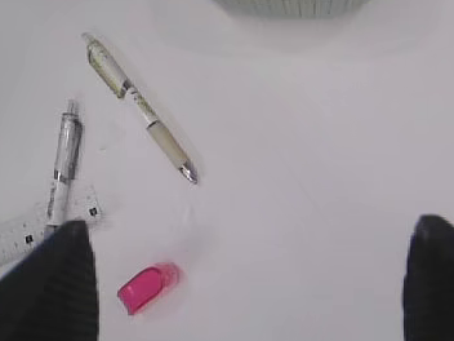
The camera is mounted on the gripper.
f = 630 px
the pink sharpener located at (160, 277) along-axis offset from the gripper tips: 23 cm
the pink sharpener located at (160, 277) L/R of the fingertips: left
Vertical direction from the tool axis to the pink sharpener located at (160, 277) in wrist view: down
